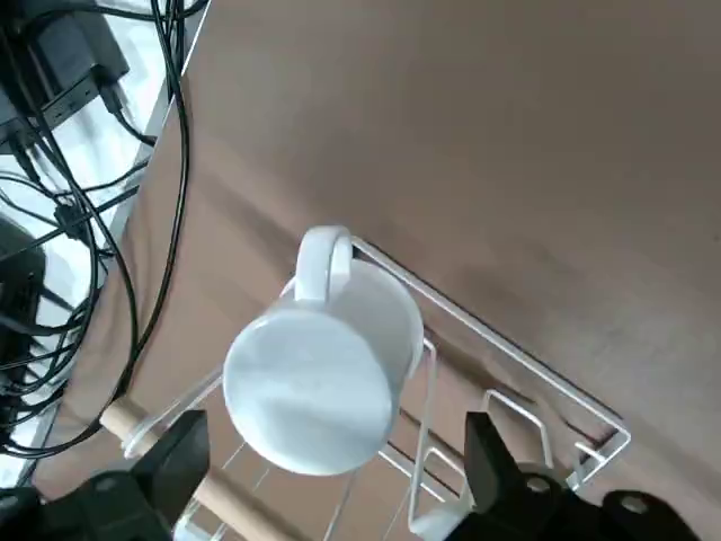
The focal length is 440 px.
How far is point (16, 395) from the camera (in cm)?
43.7
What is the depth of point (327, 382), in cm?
15.3
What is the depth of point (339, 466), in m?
0.16
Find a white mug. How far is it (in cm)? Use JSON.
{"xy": [321, 378], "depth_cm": 15.3}
